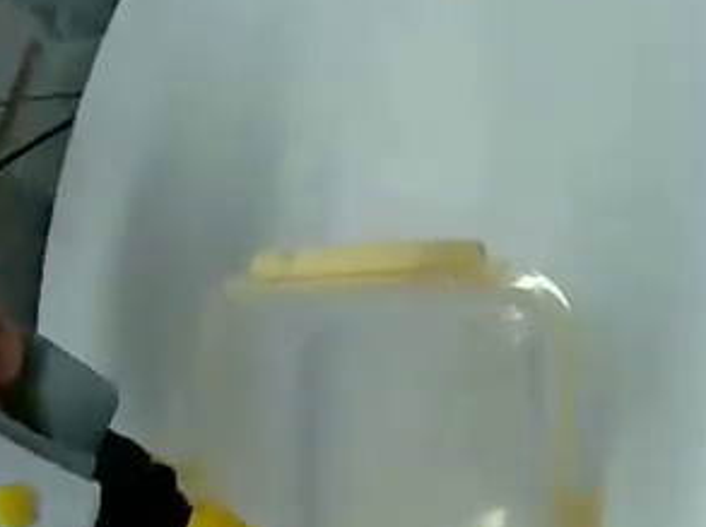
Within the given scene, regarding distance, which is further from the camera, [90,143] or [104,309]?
[90,143]

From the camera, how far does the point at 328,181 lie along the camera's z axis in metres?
0.220

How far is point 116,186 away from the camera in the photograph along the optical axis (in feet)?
0.903

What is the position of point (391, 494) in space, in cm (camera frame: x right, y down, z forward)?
(1.3, 9.0, 18.5)

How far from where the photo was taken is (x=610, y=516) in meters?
0.152

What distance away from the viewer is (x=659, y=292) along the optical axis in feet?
0.530

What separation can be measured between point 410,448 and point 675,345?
10.8 cm

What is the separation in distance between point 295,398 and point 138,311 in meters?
0.104

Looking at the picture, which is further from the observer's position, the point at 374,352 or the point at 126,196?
the point at 126,196

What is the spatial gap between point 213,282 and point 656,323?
0.190 metres

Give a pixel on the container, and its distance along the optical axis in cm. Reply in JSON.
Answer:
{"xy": [391, 520], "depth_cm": 18.3}

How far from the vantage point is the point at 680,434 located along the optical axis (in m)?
0.149

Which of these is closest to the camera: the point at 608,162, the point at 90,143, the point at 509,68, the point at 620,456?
the point at 620,456

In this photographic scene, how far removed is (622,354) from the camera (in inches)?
6.40

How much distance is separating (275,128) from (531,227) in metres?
0.127

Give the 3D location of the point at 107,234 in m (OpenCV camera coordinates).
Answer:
(-0.142, -0.022, 0.271)

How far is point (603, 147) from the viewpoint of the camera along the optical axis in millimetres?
179

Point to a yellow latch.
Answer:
(365, 263)

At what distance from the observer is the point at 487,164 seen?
0.195 meters
